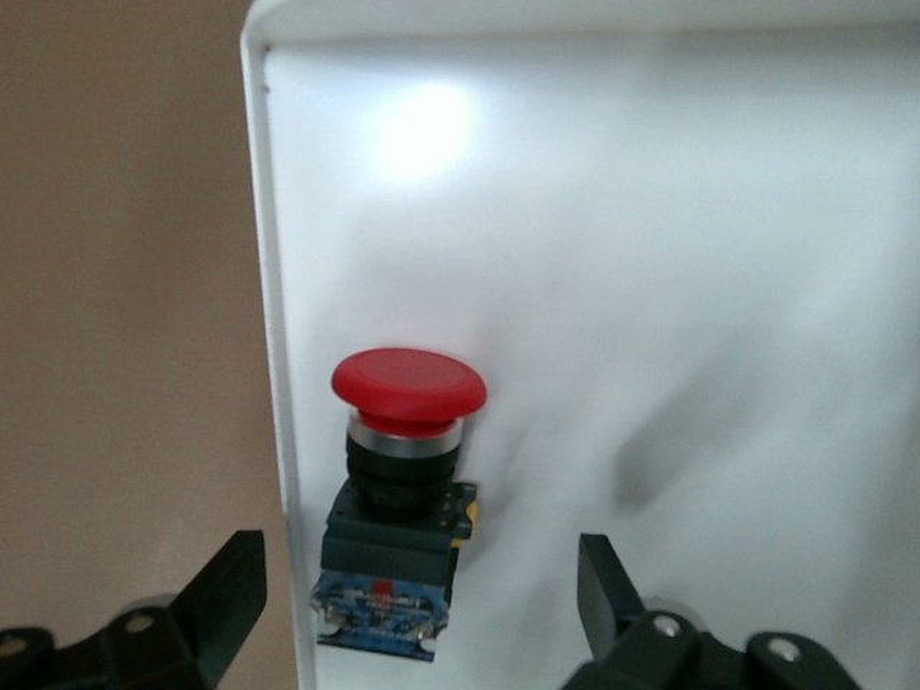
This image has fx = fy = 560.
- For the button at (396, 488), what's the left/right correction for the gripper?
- 0.4 inches to the left
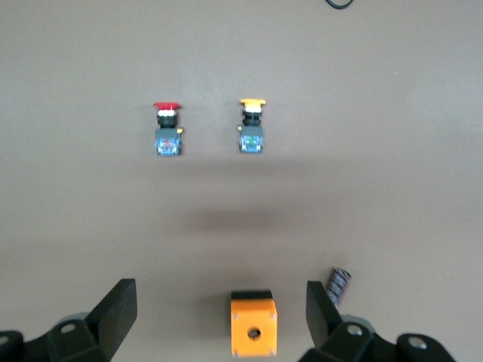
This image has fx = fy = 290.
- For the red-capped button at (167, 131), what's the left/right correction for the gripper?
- 3.9 inches to the left
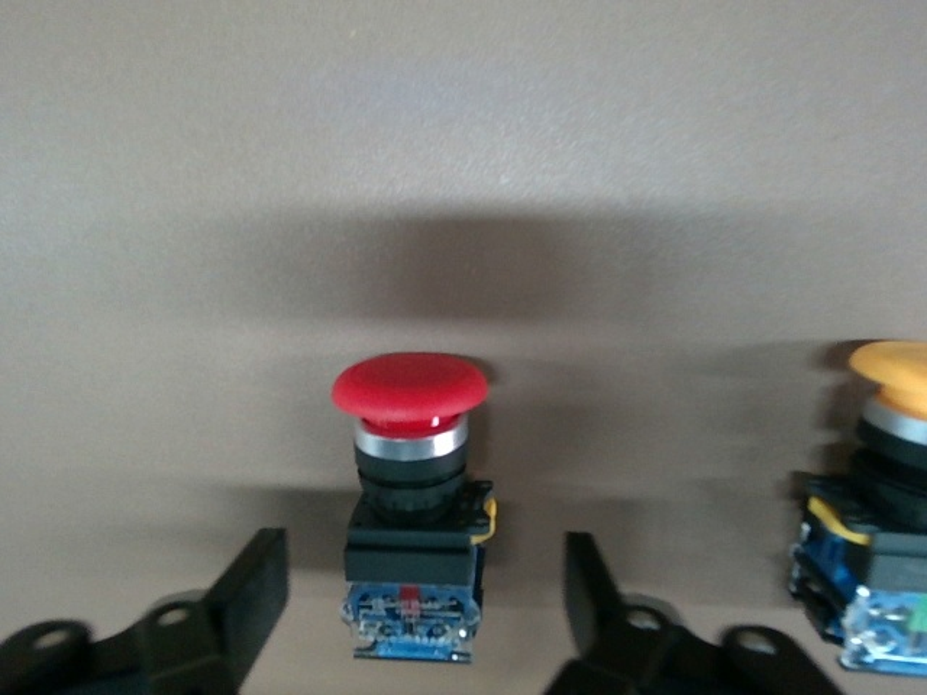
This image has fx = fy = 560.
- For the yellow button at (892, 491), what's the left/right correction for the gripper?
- 4.5 inches to the right
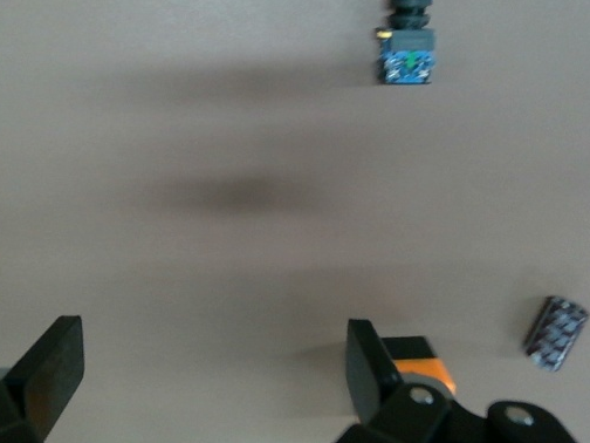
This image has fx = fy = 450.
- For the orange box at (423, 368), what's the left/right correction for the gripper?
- 6.6 inches to the right
